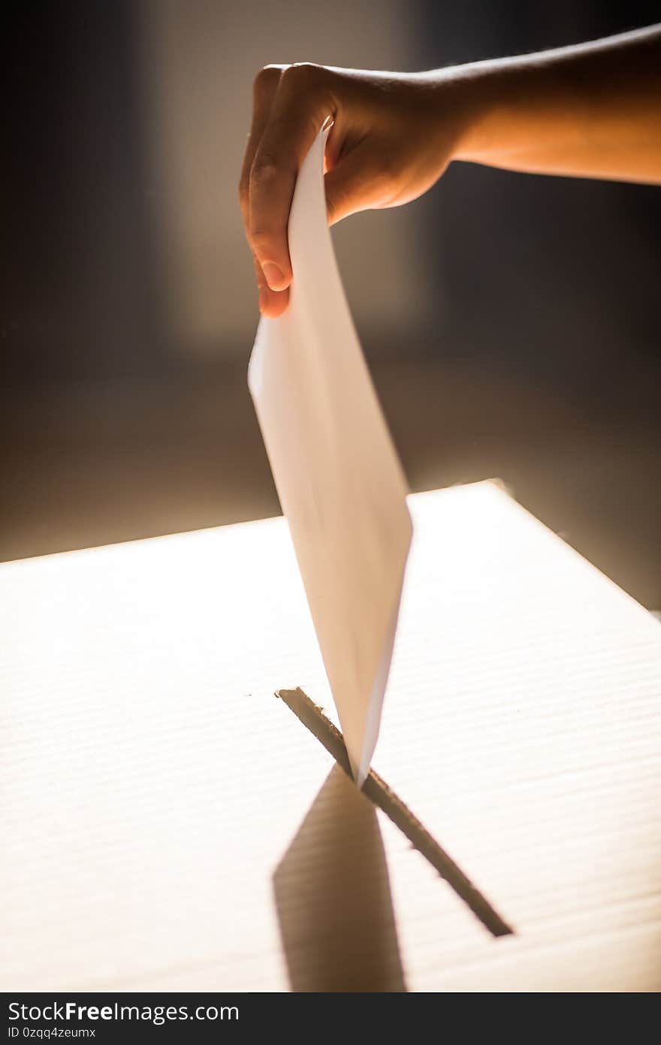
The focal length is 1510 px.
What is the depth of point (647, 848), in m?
0.497
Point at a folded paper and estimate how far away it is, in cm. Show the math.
Position in the image: (332, 471)
Edge pixels: (321, 131), (363, 779)
Apparent size = √((363 - 321)² + (779 - 131)²) = 649 px
Physical size ≈ 22.0 cm
Distance from the camera = focal length × physical size / apparent size = 1510 × 22.0 / 649 = 51.2 cm
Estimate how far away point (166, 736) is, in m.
0.579
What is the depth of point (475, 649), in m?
0.624
